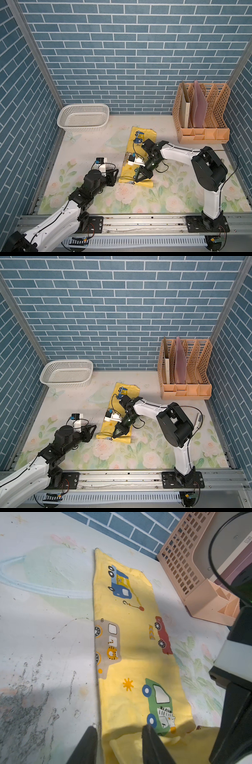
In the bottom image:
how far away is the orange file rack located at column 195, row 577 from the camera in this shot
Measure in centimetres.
About 46.9 cm

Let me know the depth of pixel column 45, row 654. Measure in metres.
About 0.177 m

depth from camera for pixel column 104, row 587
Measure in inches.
About 12.0 in

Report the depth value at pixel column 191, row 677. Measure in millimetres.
About 318 mm

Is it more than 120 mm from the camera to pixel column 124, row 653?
Yes

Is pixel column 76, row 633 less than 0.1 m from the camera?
No

